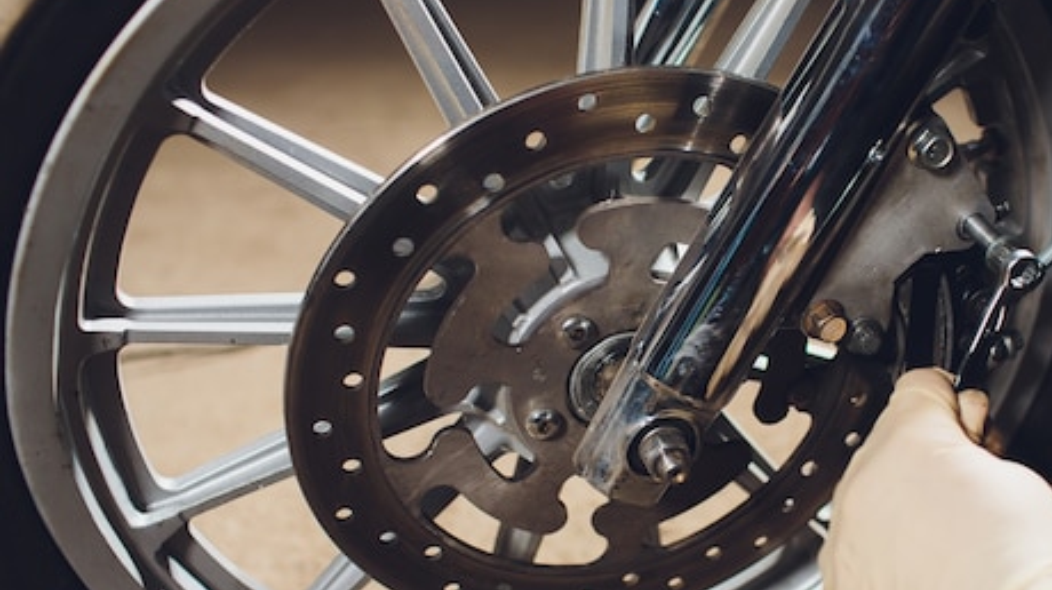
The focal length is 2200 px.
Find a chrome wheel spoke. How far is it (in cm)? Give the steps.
Location: (200, 321)
Edges: (85, 325), (296, 316)
Apparent size = √((296 - 85)² + (325 - 316)²) = 211 px
True size ≈ 10.3 cm
Depth = focal length × true size / apparent size = 2200 × 10.3 / 211 = 107.4 cm
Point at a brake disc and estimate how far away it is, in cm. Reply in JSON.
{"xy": [534, 357], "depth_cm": 106.3}
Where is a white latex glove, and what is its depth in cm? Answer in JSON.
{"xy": [954, 554], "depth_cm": 99.5}
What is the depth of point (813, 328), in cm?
108.1
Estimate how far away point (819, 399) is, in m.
1.126
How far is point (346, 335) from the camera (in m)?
1.027
